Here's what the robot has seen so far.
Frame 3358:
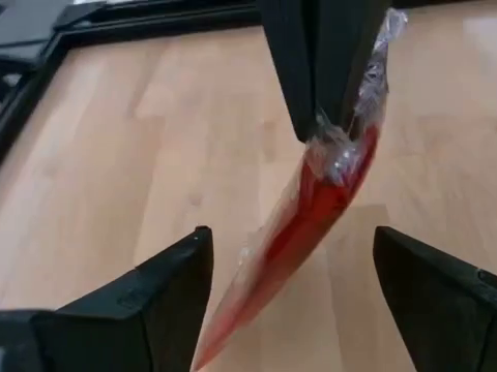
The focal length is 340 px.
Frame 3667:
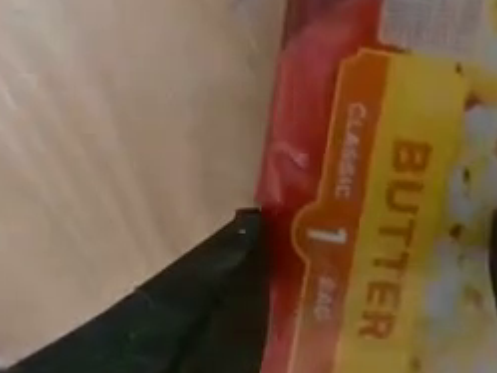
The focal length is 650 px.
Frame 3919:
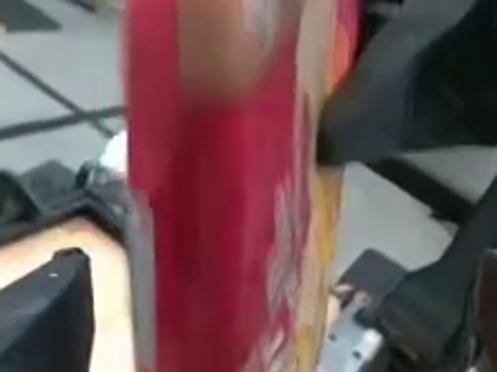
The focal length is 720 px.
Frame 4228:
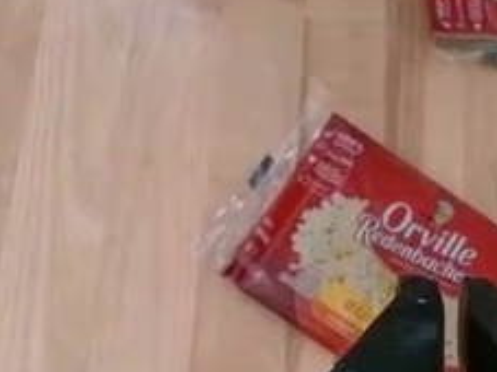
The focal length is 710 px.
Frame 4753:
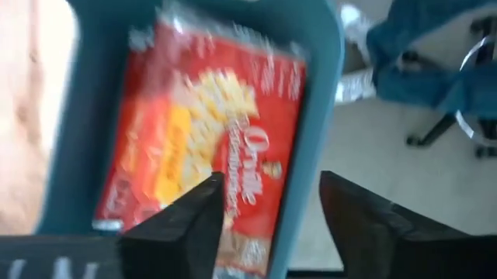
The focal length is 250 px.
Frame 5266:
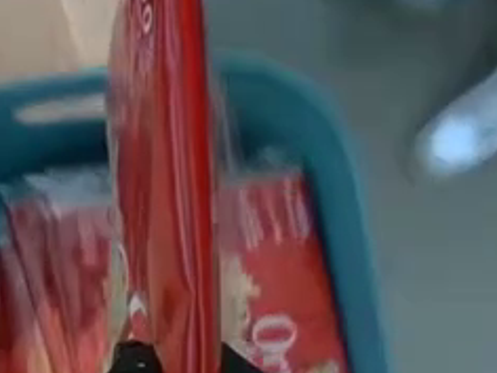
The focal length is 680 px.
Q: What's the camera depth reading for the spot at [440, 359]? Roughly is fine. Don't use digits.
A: Fifty-one inches.
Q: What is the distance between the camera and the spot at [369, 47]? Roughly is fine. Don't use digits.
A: Fifty-three inches.
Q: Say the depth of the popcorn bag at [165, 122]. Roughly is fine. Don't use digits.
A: Four inches.
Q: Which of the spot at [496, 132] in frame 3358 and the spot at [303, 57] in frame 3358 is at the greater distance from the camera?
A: The spot at [496, 132] in frame 3358.
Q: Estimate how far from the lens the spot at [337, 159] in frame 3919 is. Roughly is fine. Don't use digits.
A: Six inches.
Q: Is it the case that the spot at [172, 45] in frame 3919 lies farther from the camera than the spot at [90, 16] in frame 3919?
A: No.
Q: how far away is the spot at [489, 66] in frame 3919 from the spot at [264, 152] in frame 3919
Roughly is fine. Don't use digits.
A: Five inches.
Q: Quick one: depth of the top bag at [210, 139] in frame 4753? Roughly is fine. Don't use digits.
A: Seven inches.
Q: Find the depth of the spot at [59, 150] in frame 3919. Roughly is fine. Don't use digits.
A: One hundred four inches.
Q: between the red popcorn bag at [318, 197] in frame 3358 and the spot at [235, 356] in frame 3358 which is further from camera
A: The spot at [235, 356] in frame 3358.
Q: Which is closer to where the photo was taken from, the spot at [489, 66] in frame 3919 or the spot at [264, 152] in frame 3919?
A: The spot at [264, 152] in frame 3919.
